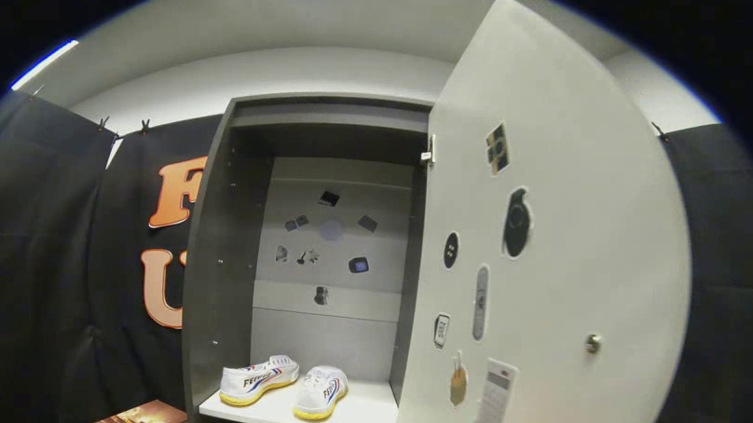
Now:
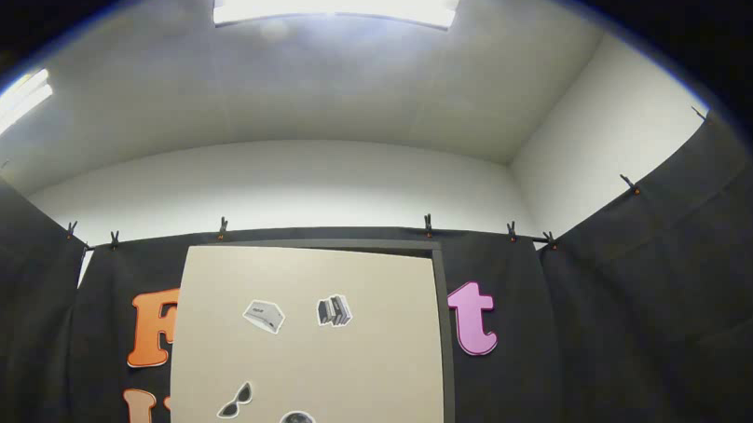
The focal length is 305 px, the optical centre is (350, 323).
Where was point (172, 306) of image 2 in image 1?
[199, 171]
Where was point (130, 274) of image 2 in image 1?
[158, 151]
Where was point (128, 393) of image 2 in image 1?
[145, 254]
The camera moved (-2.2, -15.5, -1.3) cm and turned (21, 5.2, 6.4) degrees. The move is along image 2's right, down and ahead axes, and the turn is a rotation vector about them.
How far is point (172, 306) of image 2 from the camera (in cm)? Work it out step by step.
In image 1: (199, 171)
Lens distortion: too large to triangulate
Depth ≈ 103.0 cm
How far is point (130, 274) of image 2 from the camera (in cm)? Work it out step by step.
In image 1: (158, 151)
Lens distortion: too large to triangulate
Depth ≈ 108.2 cm
